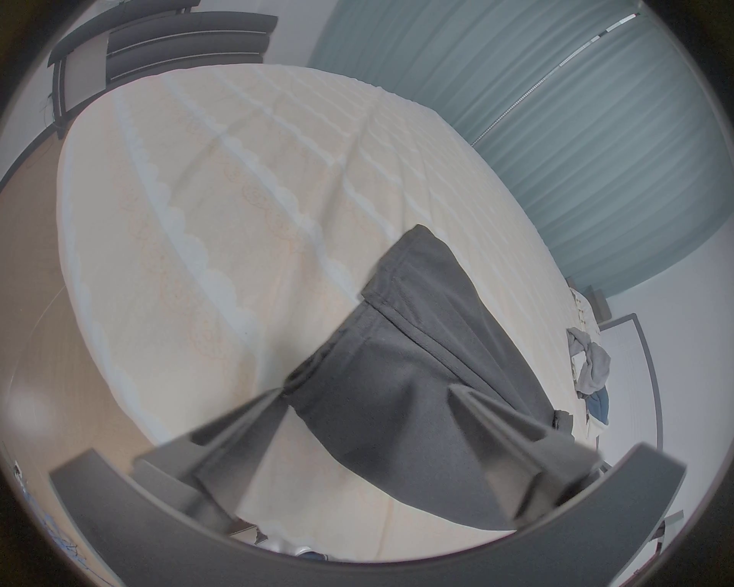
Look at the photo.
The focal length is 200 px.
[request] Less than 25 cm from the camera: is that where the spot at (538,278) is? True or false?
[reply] false
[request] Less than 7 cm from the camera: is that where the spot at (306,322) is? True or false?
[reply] false
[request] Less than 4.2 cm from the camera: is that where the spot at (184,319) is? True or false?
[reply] false
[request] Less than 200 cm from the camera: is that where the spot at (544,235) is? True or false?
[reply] true
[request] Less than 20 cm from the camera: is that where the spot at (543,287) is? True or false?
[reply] false
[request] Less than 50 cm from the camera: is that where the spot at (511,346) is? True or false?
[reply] true
